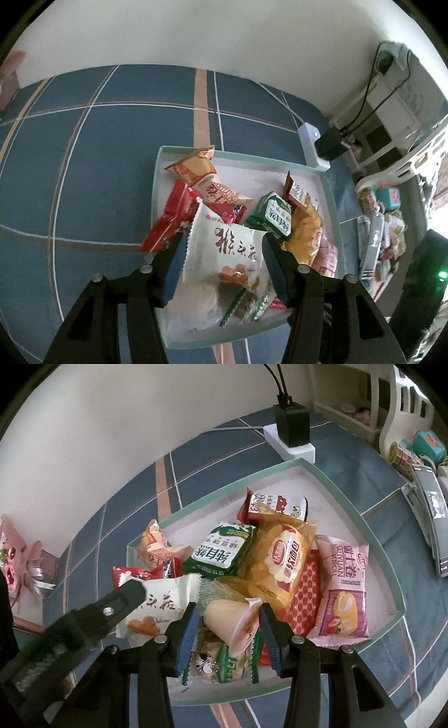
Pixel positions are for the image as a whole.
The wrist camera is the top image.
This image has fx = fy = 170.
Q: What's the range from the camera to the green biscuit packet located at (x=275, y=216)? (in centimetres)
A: I'd estimate 19.5 cm.
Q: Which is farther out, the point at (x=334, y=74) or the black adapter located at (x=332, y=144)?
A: Probably the point at (x=334, y=74).
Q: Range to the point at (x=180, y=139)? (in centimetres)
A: Depth: 24.0 cm.
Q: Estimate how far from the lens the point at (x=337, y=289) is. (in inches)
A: Depth: 2.4 in.
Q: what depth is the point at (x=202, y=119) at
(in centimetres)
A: I'd say 27.0 cm.
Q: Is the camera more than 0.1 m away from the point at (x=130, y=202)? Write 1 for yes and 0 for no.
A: 1
